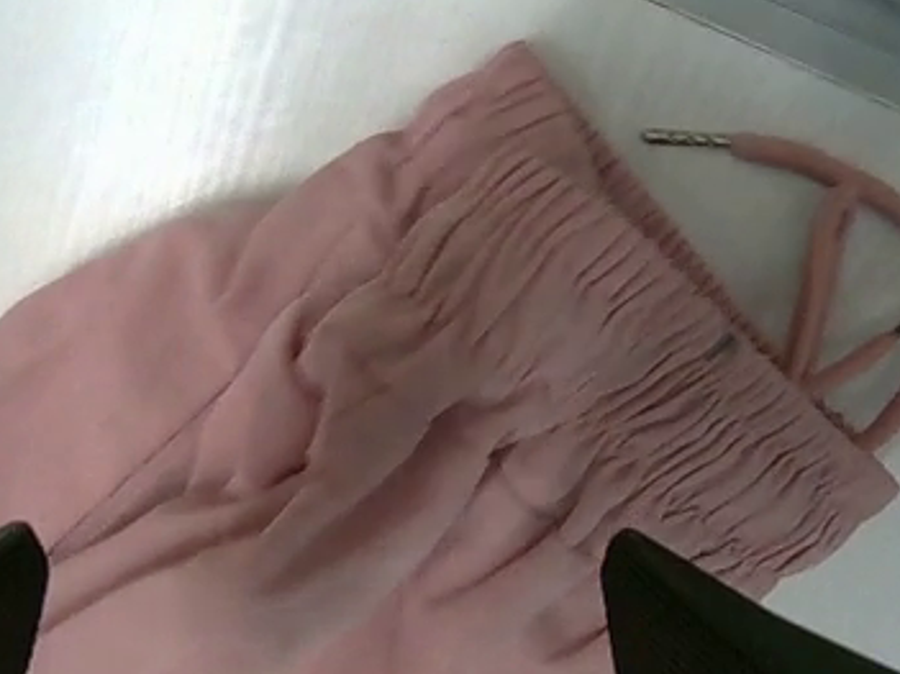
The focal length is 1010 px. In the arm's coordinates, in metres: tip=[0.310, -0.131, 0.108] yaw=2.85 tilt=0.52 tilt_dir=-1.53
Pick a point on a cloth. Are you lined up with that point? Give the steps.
Cloth: at (324, 442)
Where the gripper would land: (399, 378)
Error right in the image ≈ -0.016 m
Error up in the image ≈ -0.015 m
Image right, in the arm's axes = (cos(yaw), sin(yaw)) = (cos(2.85), sin(2.85)) = (-0.958, 0.287)
Image up, in the arm's axes = (-sin(yaw), cos(yaw)) = (-0.287, -0.958)
Move = error right * image right + error up * image up = -0.016 * (-0.958, 0.287) + (-0.015) * (-0.287, -0.958) = (0.020, 0.010) m
Target = tip + move = (0.310, -0.131) + (0.020, 0.010) = (0.330, -0.121) m
Distance to move = sqrt(0.020^2 + 0.010^2) = 0.022 m
Lined up (within 0.02 m)? 0.022 >= 0.02, so no
